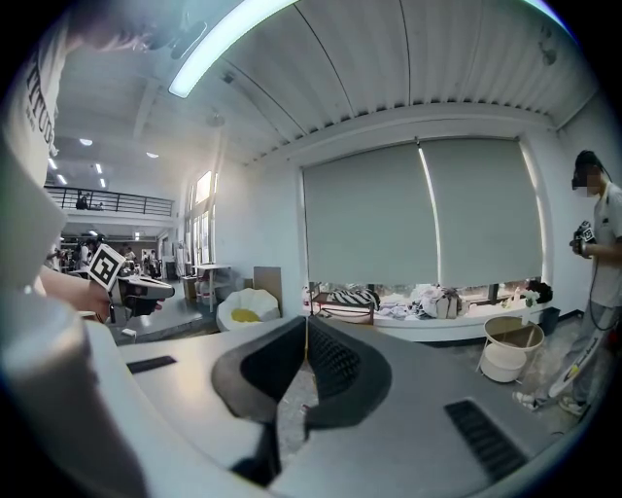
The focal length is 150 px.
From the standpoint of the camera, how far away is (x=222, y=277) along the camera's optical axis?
101.93 inches

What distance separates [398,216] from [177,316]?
3572 millimetres

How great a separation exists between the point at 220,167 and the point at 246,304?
2678 millimetres

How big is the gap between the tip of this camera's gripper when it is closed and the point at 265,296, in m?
2.342

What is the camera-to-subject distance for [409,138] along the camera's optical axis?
1433 mm

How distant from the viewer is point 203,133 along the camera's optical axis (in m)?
1.557

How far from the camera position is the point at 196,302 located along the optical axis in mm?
2472

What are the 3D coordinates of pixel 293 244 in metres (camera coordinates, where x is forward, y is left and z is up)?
(2.122, 0.206, 0.049)

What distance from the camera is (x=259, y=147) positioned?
2.045 meters

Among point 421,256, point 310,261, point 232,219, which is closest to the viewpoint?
point 421,256

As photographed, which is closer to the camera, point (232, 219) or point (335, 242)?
point (335, 242)

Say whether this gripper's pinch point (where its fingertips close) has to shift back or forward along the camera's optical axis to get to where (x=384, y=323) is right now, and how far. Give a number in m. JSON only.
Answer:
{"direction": "forward", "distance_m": 1.410}

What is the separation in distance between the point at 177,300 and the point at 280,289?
8.132 feet

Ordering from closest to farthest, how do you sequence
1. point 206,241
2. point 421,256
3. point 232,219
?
1. point 421,256
2. point 232,219
3. point 206,241

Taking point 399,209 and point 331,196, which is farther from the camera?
point 331,196

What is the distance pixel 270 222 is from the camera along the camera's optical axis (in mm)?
2338

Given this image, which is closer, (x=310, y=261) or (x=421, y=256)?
(x=421, y=256)

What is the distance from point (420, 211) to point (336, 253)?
1.194 metres

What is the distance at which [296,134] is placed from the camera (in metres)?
1.857

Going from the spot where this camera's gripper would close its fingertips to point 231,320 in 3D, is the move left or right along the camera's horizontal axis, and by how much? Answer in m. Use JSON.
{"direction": "left", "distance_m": 1.046}

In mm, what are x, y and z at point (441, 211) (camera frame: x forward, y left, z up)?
(1359, -1567, 428)

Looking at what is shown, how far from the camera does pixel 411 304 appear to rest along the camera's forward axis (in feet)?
5.233

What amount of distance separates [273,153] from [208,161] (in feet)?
4.436

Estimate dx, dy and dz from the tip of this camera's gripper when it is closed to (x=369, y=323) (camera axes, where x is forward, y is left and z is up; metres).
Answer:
(1.268, -0.647, -0.732)

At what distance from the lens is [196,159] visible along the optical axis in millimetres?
2171

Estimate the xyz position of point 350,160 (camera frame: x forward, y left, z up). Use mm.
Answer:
(1876, -597, 1234)

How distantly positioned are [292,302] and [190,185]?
526.2 cm
